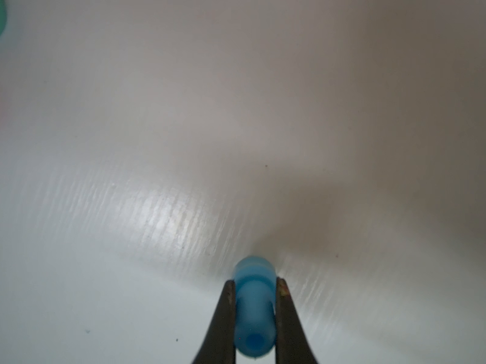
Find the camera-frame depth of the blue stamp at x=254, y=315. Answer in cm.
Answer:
Roughly 7.9 cm
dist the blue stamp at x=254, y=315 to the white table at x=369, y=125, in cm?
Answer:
Roughly 10.4 cm
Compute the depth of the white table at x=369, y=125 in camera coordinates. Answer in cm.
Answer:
Roughly 10.7 cm
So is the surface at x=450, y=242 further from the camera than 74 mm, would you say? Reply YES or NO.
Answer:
YES
